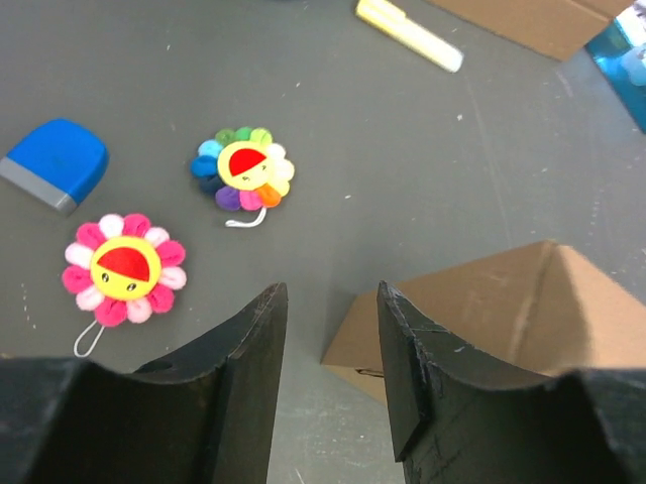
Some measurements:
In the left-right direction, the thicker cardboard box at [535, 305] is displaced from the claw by 7 centimetres right.
